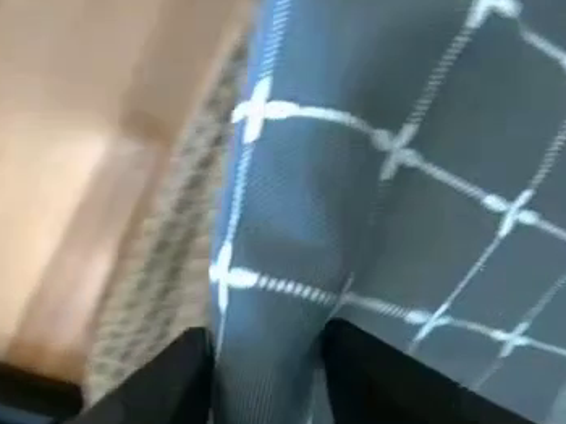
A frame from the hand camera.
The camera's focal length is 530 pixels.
Q1. Which way must you shift to be aligned with the cloth @ 482,196: left or right?
[A] right
[B] left
A1. A

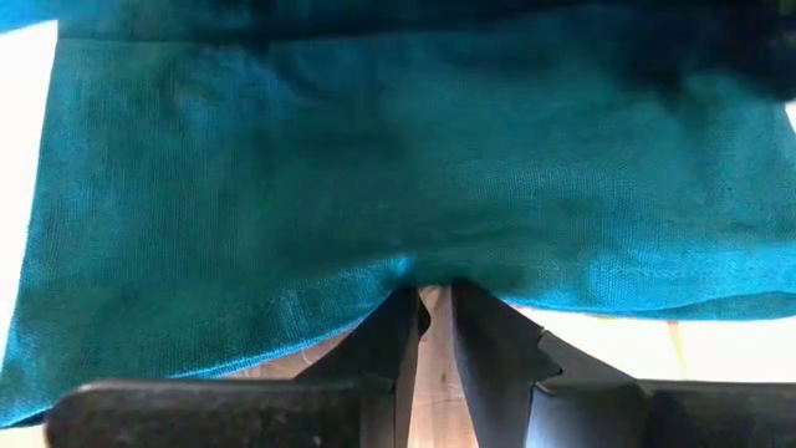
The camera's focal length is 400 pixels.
Q2. Which way must you shift to be aligned with the teal cloth @ 314,153: left or right?
[A] right
[B] left
A2. B

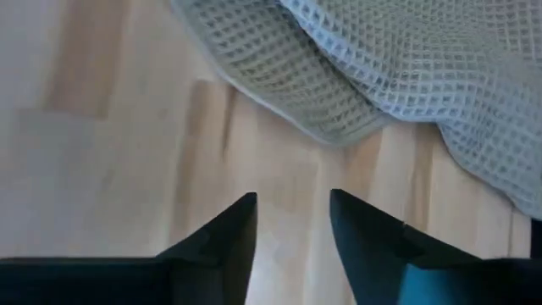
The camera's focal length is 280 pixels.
Q3. Which way must you shift to be aligned with the cloth @ 351,64: left or right?
[A] left
[B] right
A3. B

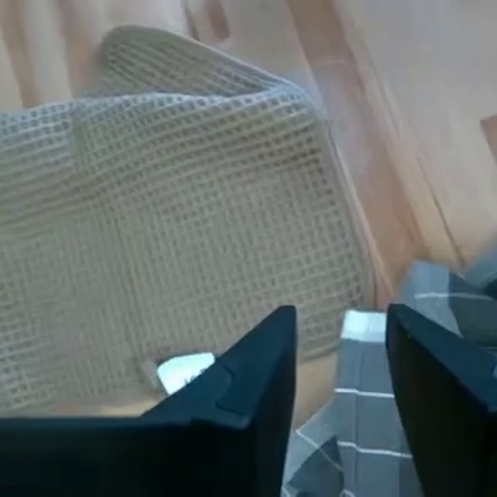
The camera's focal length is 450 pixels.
Q4. Which way must you shift to be aligned with the cloth @ 140,202: left or right?
[A] right
[B] left
A4. B

